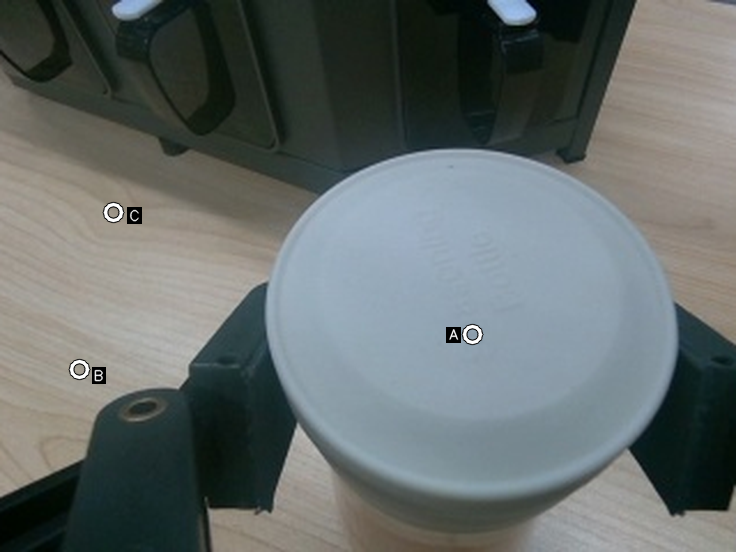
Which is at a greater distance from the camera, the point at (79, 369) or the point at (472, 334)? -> point at (79, 369)
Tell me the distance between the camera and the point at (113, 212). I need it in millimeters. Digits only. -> 270
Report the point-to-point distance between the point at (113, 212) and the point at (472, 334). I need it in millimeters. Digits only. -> 261
